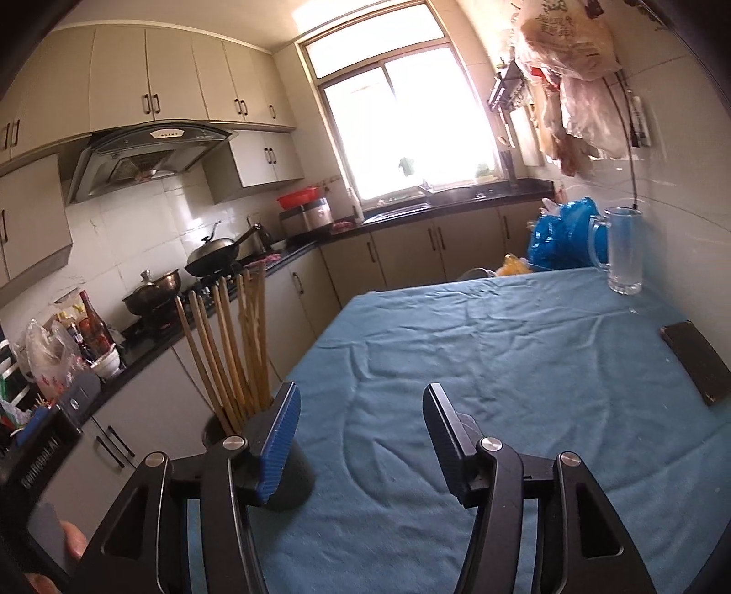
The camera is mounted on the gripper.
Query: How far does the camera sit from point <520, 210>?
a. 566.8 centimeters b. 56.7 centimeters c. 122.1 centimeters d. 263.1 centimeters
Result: c
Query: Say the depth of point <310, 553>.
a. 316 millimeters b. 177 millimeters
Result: b
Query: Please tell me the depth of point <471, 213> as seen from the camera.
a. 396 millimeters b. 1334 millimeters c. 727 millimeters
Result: b
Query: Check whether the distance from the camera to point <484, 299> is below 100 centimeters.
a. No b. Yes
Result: b
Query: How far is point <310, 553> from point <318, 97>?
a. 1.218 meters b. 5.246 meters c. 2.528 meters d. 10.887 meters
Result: c
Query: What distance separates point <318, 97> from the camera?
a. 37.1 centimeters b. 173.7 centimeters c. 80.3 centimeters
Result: b
